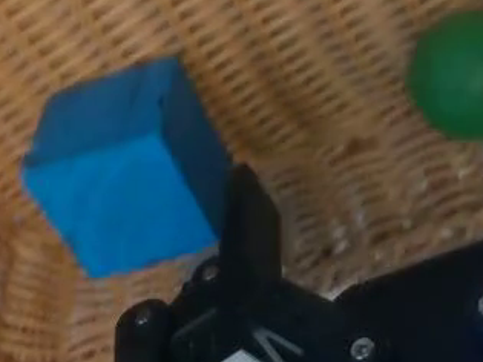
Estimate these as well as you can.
The true width of the cube is 7 cm.
The estimated depth of the cube from the camera is 29 cm.
Measured from the camera, the ball is 29 cm away.
